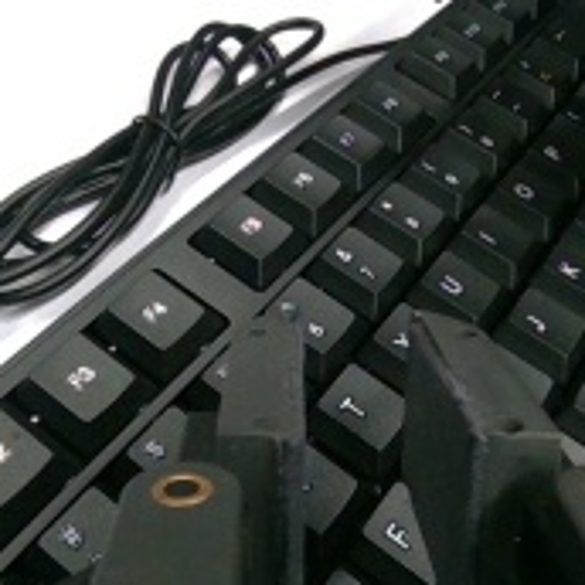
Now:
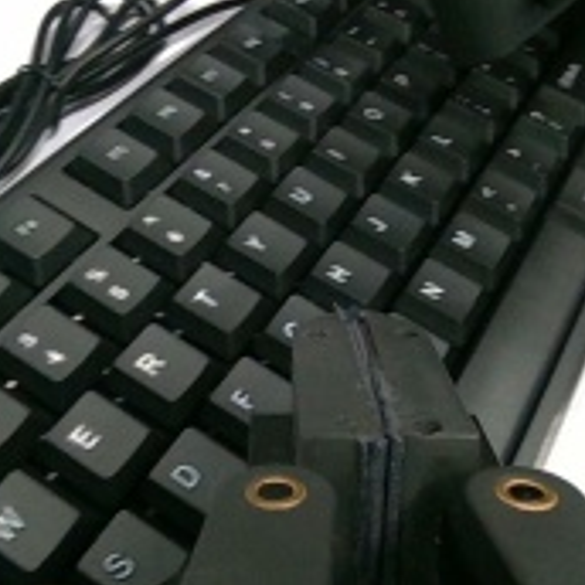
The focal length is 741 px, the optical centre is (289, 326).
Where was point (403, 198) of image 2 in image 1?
[561, 293]
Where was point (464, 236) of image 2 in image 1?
out of view
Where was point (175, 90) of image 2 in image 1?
[307, 153]
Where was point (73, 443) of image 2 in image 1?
hidden
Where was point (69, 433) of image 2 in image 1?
hidden
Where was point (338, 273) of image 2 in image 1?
hidden
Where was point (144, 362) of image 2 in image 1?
hidden
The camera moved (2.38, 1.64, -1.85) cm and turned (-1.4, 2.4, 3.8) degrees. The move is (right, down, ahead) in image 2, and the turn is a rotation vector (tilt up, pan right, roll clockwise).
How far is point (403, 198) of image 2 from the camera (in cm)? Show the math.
Match in image 1: (561, 293)
Lens distortion: small
Without the rotation = (561, 293) rotated by (1.4, -2.4, -3.8) degrees = (523, 259)
Parallax in x = 523 - 403 = 120 px
Pixels from centre = 523 - 289 = 234 px
Depth = (focal length × move right - pixels from centre × move ahead) / parallax = (741 × 2.38 - 234 × (-1.85)) / 120 = (1763.58 - (-432.9)) / 120 = 2196.48 / 120 = 18.3 cm
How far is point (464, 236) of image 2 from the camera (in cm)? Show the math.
Match in image 1: out of view, so can't triangulate
Depth by eye ≈ 17.6 cm
